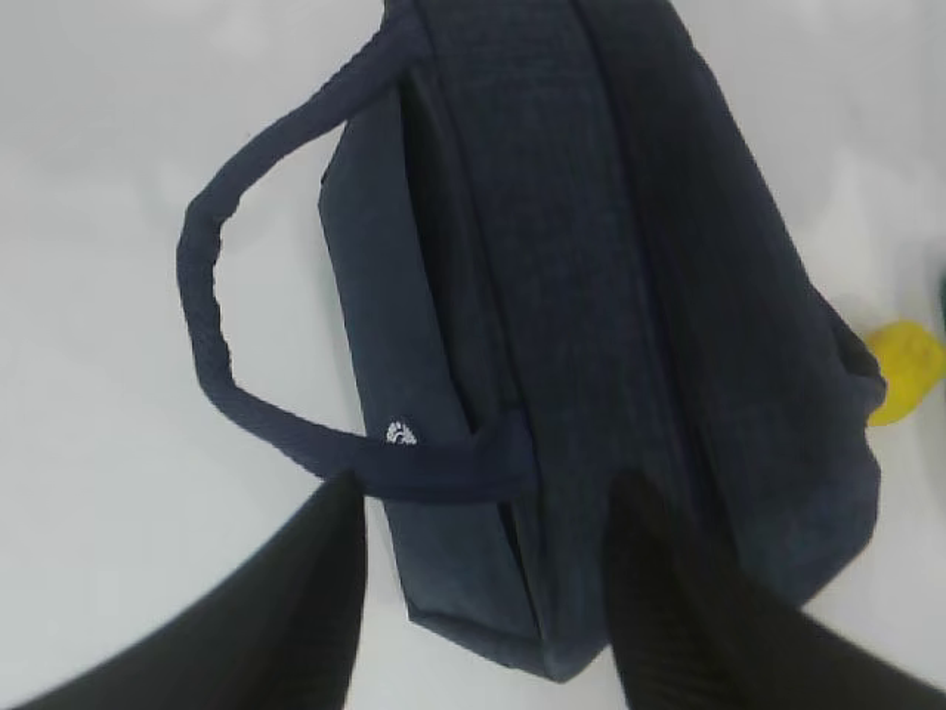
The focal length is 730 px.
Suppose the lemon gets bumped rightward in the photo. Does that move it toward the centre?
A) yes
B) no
B
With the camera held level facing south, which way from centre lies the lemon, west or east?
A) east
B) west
B
